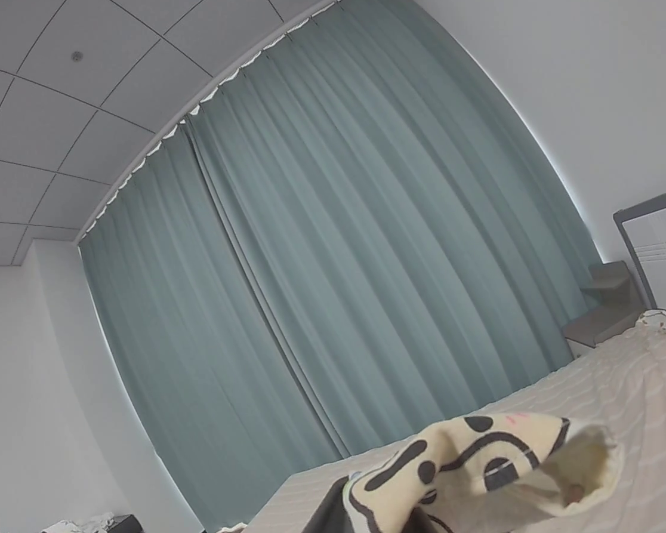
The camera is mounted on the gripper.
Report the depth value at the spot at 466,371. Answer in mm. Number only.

1416

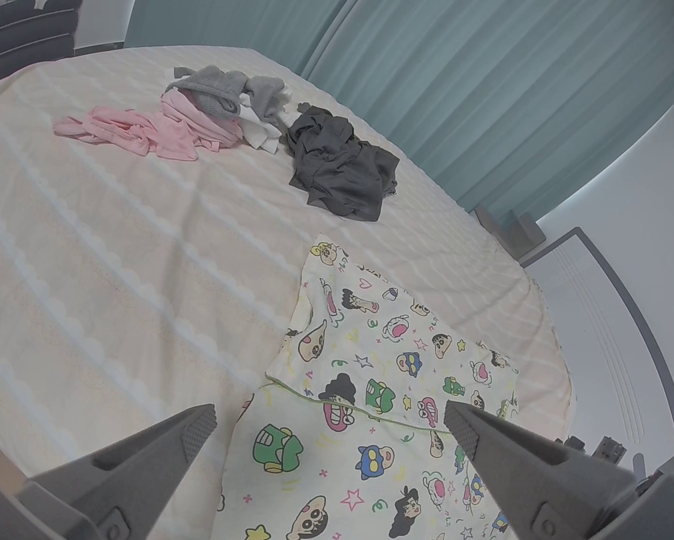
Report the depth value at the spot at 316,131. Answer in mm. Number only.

466

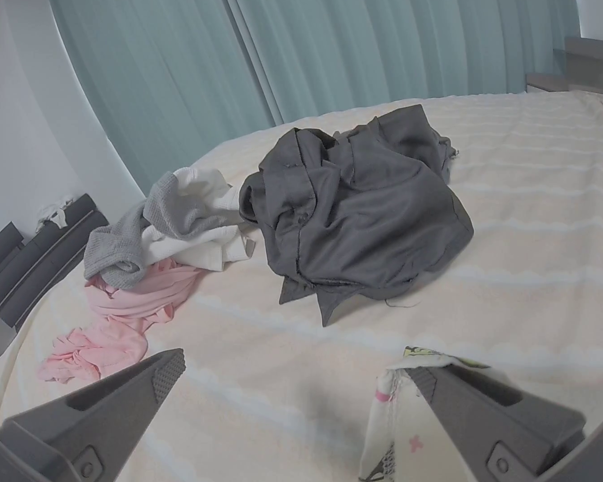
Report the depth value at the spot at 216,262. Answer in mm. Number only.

295

